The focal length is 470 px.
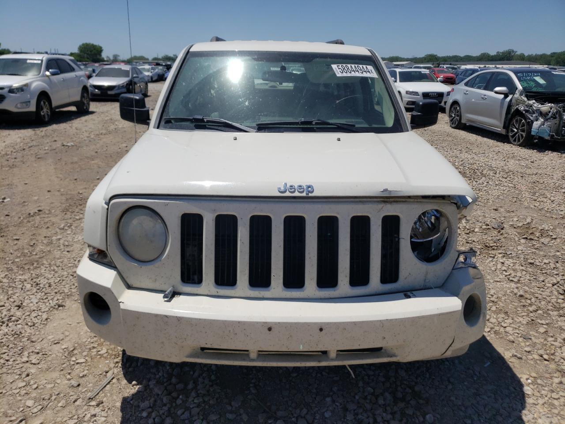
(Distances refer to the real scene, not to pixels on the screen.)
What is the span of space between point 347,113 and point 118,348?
240 cm

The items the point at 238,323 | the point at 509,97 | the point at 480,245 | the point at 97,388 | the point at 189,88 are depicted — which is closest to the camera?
the point at 238,323

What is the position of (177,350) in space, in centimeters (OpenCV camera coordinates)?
(-52, 69, 233)

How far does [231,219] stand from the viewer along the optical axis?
239cm

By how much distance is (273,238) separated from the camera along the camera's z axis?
7.77 ft

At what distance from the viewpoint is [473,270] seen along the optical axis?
2557 millimetres

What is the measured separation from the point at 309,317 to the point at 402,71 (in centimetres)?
1708

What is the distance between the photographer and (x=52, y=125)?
12.6m

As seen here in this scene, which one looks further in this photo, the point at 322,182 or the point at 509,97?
the point at 509,97

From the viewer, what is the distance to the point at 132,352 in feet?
7.89

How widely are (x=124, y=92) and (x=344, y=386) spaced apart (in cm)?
1895

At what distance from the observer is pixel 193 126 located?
3.38 metres

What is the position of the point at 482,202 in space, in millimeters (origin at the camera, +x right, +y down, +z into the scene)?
(2770, -131, 6512)

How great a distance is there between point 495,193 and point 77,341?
599cm

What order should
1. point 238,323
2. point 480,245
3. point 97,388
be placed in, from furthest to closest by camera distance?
1. point 480,245
2. point 97,388
3. point 238,323

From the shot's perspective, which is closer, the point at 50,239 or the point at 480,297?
the point at 480,297

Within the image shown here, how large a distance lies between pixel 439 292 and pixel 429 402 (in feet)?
2.61

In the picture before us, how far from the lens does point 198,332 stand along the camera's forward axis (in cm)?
226

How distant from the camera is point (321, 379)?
3.01 m

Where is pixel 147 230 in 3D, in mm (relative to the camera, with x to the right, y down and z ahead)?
(-687, 96, 2396)

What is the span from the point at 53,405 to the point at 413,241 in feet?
7.40

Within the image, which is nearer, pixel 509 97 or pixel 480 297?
pixel 480 297

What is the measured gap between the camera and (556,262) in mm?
4715
